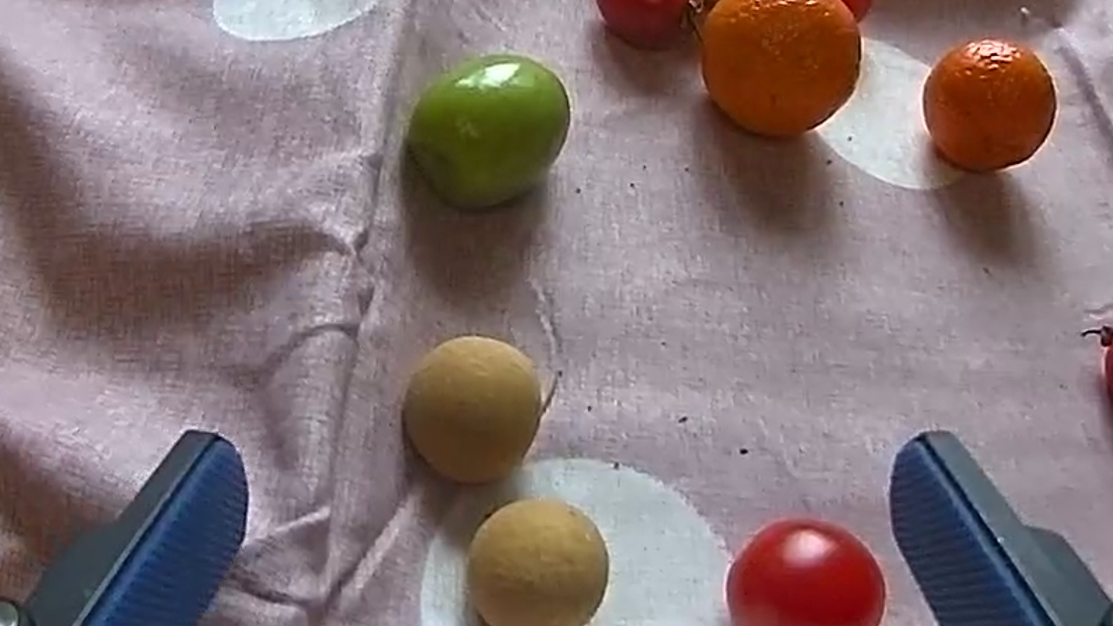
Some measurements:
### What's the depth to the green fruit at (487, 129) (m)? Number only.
0.189

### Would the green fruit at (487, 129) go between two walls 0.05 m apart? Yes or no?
Yes

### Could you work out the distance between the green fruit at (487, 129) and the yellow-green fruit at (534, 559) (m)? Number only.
0.095

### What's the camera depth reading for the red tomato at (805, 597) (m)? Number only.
0.137

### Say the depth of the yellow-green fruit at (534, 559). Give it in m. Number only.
0.134

